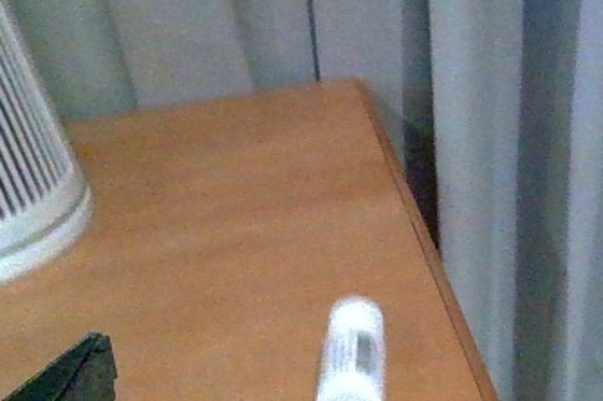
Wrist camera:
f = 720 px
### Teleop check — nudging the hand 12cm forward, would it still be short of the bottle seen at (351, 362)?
Yes.

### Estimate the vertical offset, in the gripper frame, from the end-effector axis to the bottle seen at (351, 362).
Down 15.5cm.

